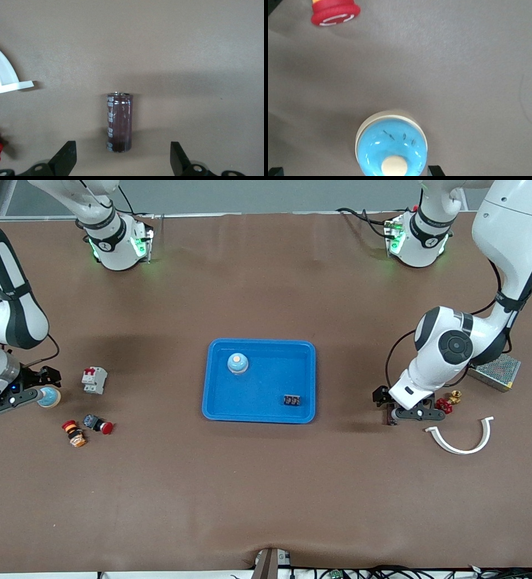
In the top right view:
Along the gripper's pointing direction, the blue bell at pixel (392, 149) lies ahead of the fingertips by 2.3 cm.
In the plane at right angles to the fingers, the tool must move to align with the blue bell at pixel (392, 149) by 2.7 cm to the right and 0.6 cm up.
